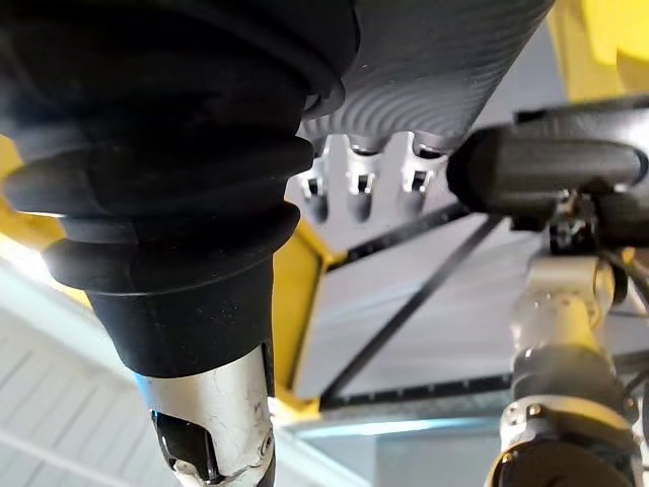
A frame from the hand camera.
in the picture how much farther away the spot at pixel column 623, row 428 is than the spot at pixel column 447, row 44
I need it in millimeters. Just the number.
123
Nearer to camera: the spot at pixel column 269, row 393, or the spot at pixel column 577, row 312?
spot at pixel column 269, row 393
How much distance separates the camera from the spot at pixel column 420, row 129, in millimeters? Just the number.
112
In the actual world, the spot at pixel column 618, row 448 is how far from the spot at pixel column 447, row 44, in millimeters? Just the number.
250
